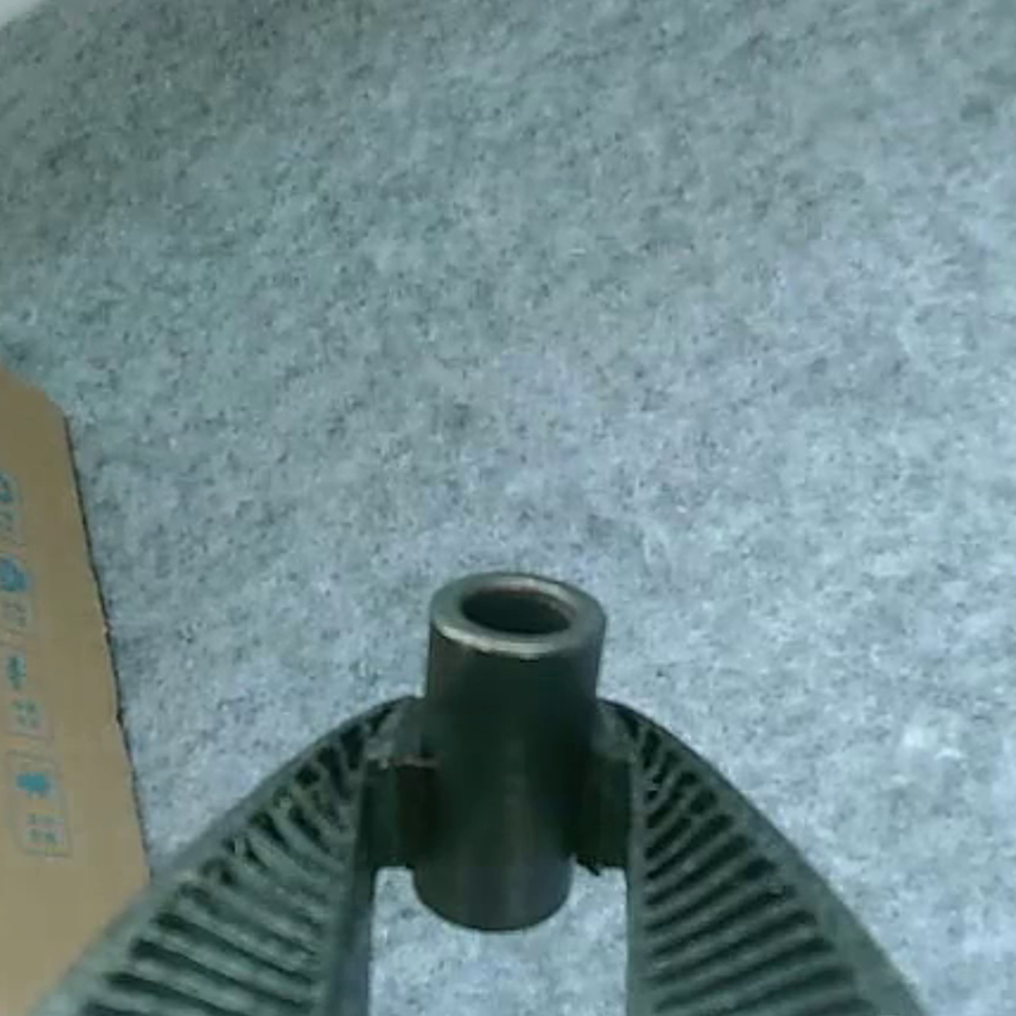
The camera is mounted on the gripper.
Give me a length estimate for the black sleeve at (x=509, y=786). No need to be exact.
Around 4 cm long.
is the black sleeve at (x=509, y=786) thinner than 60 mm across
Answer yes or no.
yes
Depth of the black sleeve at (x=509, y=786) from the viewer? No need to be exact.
Estimated at 11 cm.
